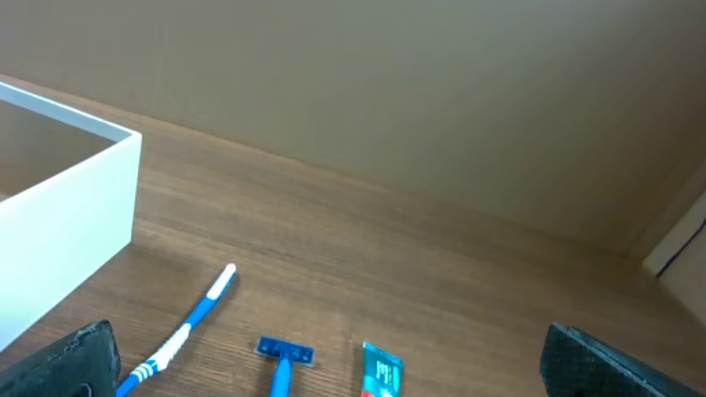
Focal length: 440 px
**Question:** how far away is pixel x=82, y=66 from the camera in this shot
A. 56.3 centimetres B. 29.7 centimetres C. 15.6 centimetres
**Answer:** A

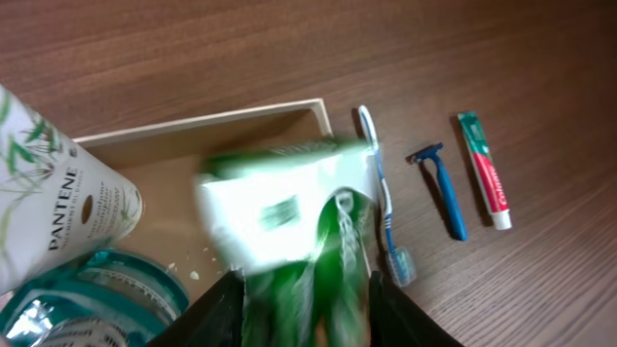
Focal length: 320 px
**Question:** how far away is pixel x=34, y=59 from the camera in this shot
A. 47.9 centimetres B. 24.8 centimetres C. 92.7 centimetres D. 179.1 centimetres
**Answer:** B

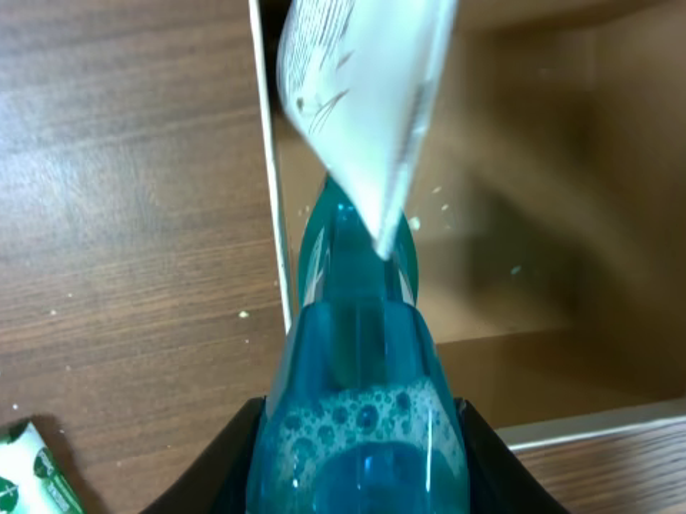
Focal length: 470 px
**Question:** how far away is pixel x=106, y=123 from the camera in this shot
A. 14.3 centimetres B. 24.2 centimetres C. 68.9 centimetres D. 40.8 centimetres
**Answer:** B

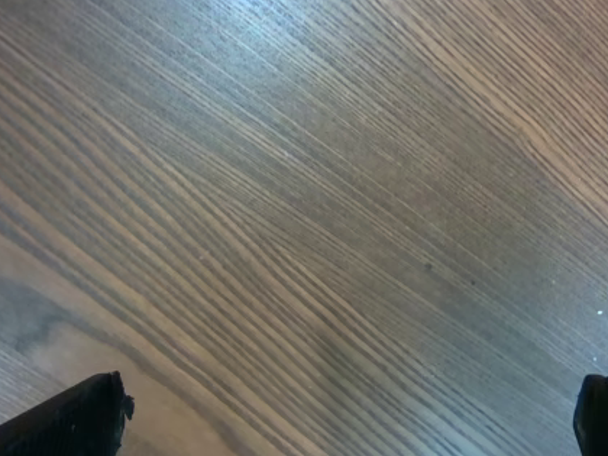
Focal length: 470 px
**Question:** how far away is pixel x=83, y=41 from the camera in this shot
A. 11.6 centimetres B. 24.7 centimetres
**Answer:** B

